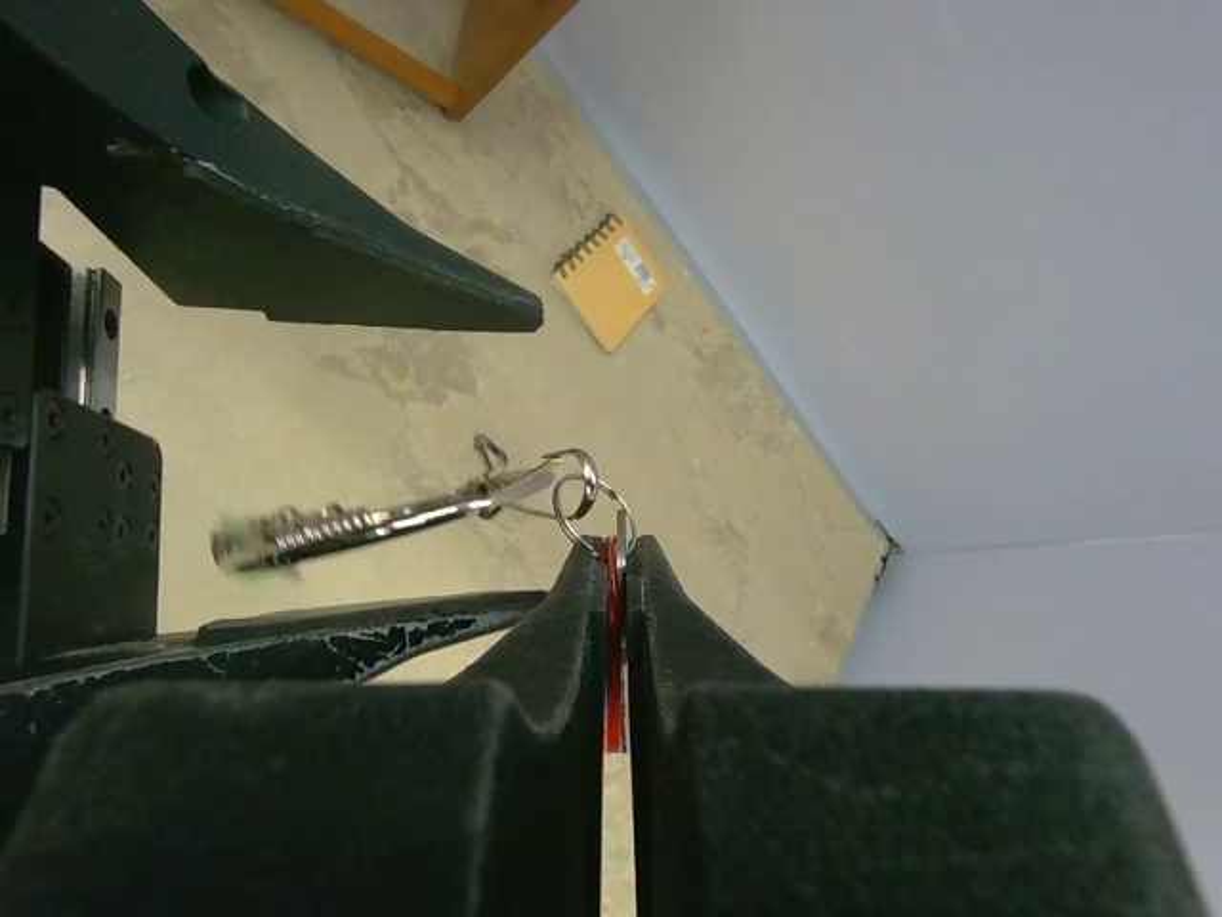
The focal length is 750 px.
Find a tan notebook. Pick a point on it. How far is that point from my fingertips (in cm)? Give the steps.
Where the fingertips would meet: pixel (618, 548), depth ≈ 15.0 cm
Tan notebook: pixel (608, 277), depth ≈ 64.3 cm
Forward = object depth - fingertip depth = 64.3 - 15.0 = 49.3 cm
Right of the fingertips ≈ -1.2 cm
Down from the fingertips ≈ -17.9 cm
Distance = √(forward² + right² + down²) = √(49.3² + (-1.2)² + (-17.9)²) = 52.5 cm
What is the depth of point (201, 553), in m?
0.422
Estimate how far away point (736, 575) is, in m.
0.709
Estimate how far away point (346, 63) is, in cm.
52.2
